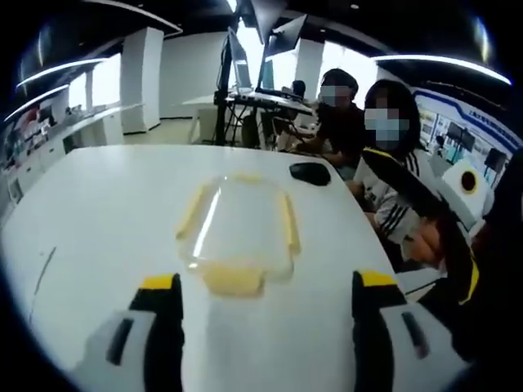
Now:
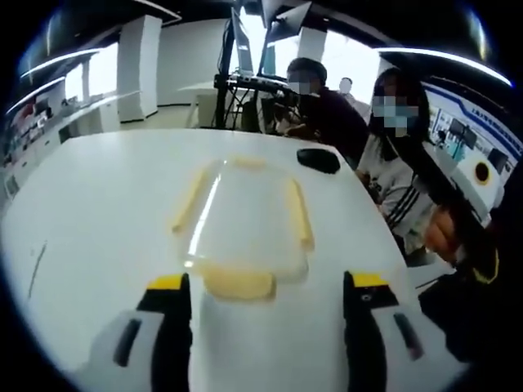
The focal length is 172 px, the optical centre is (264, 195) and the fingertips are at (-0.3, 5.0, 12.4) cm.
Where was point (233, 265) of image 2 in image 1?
[229, 266]
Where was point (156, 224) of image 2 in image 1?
[163, 231]
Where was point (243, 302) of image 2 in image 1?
[236, 298]
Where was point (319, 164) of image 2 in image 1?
[311, 177]
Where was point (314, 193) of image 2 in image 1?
[305, 204]
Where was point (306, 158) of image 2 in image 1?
[298, 172]
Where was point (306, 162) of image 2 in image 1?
[298, 176]
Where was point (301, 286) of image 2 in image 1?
[287, 284]
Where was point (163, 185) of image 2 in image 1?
[168, 198]
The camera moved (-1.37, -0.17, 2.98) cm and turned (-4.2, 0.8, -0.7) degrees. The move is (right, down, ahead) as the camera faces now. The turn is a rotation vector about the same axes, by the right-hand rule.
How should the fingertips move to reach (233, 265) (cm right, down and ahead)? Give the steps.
In image 1: (229, 266)
Lens distortion: too large to triangulate
Depth: about 15.7 cm
Right of the camera: about -3.0 cm
Down from the camera: about 6.9 cm
Offset = (right, down, depth) - fingertips = (-3.0, 6.9, 15.7) - (-0.3, 5.0, 12.4) = (-2.7, 1.9, 3.3) cm
If I closed now, would that point be between the fingertips? no
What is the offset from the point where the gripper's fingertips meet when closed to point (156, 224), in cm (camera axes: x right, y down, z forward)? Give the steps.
In image 1: (163, 231)
Lens distortion: too large to triangulate
Depth: about 17.9 cm
Right of the camera: about -13.2 cm
Down from the camera: about 3.5 cm
Offset = (right, down, depth) - fingertips = (-13.2, 3.5, 17.9) - (-0.3, 5.0, 12.4) = (-12.9, -1.5, 5.5) cm
If I closed now, would that point be between the fingertips? no
